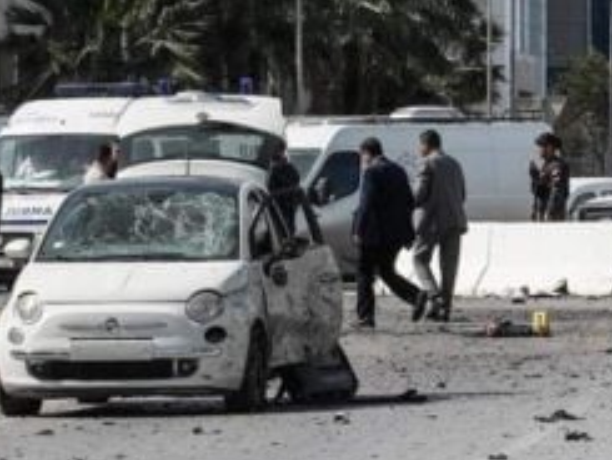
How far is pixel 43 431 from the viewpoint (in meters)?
20.4

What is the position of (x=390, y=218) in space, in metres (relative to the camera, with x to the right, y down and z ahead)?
(0.84, -0.11, 34.42)

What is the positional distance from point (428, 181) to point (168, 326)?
14.7 m

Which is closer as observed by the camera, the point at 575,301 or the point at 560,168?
the point at 575,301

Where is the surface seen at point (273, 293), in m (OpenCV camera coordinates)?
(-0.20, 0.40, 22.07)

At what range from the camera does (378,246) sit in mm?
34147

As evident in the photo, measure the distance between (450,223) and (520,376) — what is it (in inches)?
407

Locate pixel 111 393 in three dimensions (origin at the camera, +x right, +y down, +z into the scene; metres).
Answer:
(-1.18, 0.99, 21.29)

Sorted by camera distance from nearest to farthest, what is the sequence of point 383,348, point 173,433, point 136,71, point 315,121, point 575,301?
point 173,433
point 383,348
point 575,301
point 315,121
point 136,71

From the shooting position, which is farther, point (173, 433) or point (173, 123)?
point (173, 123)

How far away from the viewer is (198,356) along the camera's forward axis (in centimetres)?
2101

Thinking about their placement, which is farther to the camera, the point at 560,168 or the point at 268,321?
the point at 560,168

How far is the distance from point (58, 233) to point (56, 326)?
4.63ft

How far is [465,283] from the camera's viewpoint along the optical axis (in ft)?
150

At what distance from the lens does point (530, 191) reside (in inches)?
2142

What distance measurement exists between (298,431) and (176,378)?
157cm

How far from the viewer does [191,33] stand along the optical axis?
75.7m

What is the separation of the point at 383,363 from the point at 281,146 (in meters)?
19.2

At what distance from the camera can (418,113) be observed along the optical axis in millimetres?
53561

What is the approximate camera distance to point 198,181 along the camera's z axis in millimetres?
22700

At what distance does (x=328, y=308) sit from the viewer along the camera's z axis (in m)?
23.3

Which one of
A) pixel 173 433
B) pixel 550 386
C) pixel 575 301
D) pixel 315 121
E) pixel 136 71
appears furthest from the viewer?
pixel 136 71

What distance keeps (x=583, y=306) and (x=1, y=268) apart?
7649 millimetres
